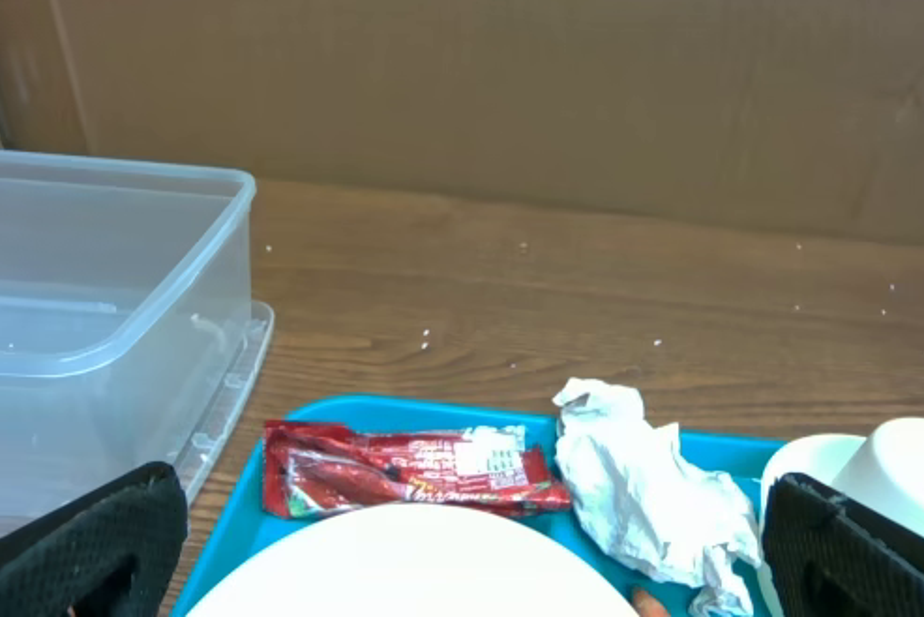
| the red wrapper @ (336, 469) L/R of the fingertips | Left. |
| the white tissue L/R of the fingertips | Right. |
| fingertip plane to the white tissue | 10.9 cm. |
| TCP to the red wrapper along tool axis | 14.2 cm. |
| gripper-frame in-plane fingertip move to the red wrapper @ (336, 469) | 6.6 cm to the left; 12.9 cm down. |
